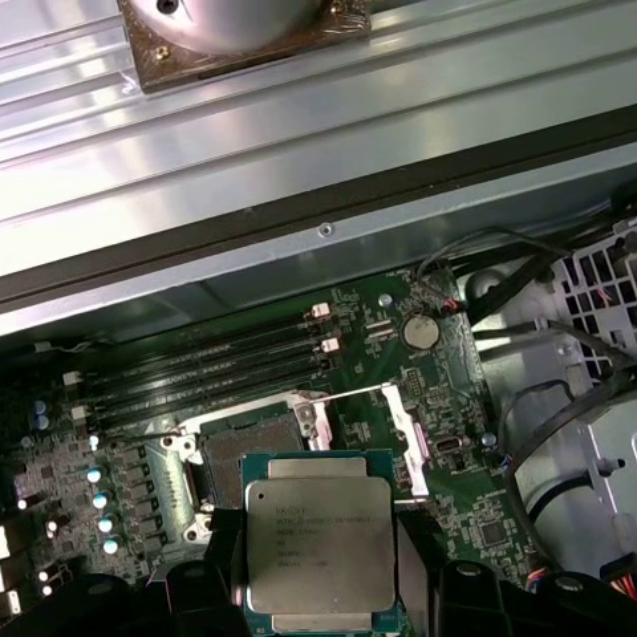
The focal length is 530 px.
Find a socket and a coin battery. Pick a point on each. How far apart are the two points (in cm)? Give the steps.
Socket: pixel (240, 442), depth ≈ 30.5 cm
Coin battery: pixel (421, 331), depth ≈ 30.7 cm
Gap across the image ≈ 12.4 cm
Depth gap = 30.7 − 30.5 = 0.2 cm
Distance = √(gap across the image² + depth gap²) = √(12.4² + 0.2²) = 12.4 cm
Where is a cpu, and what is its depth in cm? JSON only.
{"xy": [319, 532], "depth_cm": 15.0}
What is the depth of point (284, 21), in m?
0.328
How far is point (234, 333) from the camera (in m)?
0.313
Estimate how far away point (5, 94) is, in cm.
34.4
